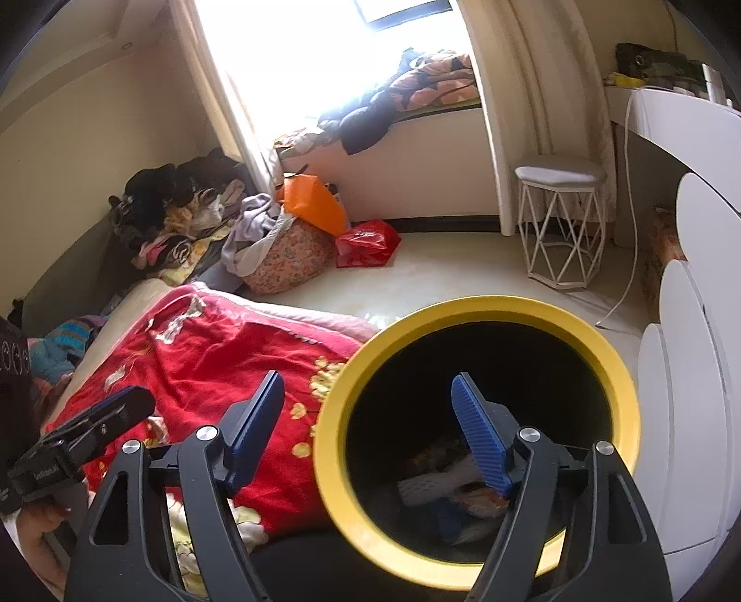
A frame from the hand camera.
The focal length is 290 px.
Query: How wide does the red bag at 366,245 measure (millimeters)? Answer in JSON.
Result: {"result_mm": 352}
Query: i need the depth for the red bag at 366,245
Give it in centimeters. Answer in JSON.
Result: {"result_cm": 146.2}
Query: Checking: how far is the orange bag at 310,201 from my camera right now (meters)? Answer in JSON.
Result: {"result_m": 1.425}
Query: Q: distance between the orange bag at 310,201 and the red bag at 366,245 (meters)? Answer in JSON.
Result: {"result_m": 0.387}
